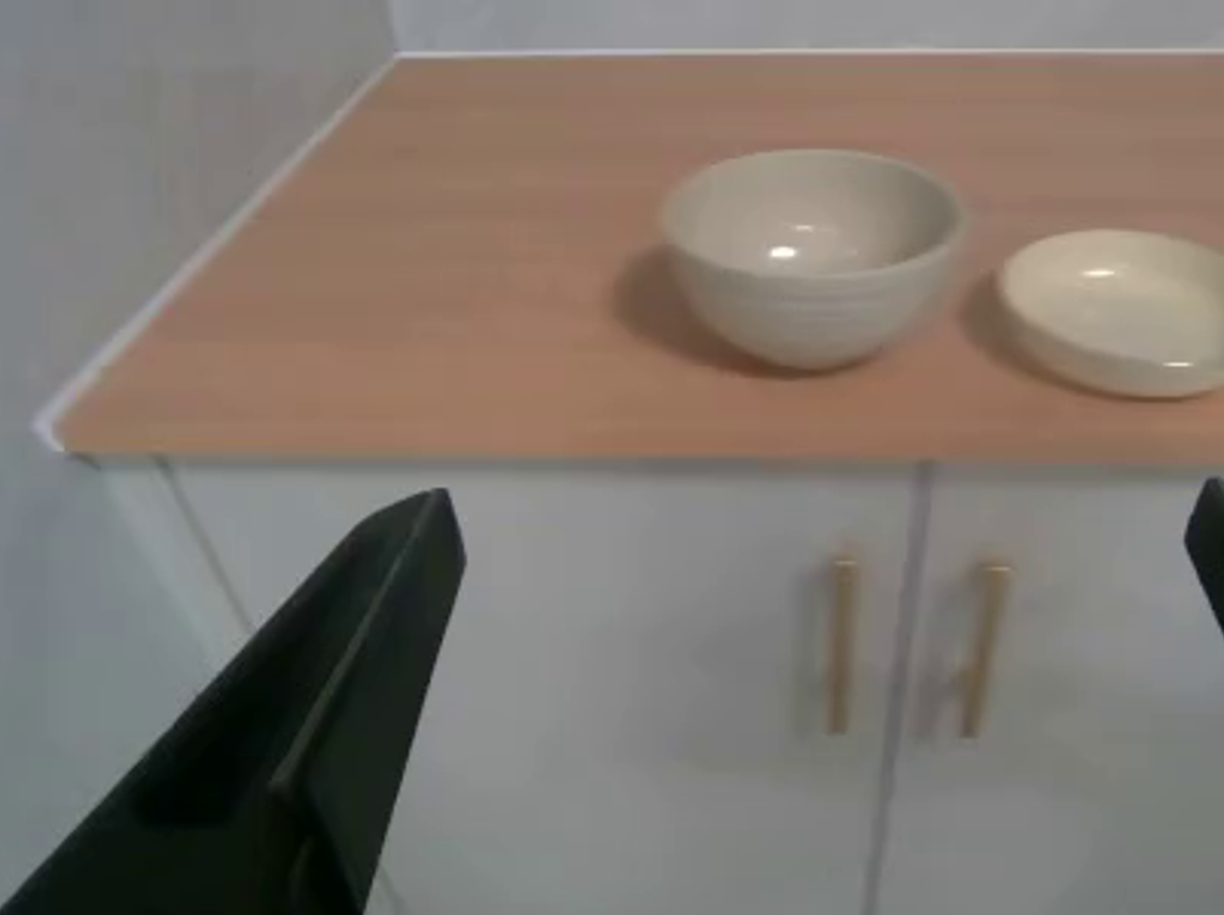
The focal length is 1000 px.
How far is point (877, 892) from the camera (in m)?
0.814
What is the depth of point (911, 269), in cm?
43.5
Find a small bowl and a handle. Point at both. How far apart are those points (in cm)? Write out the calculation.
Small bowl: pixel (810, 230), depth ≈ 53.3 cm
Handle: pixel (993, 574), depth ≈ 52.6 cm
Gap in the image plane ≈ 20.9 cm
Depth gap = 53.3 - 52.6 = 0.7 cm
Total distance = √(gap in the image plane² + depth gap²) = √(20.9² + 0.7²) = 20.9 cm
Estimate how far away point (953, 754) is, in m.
0.668
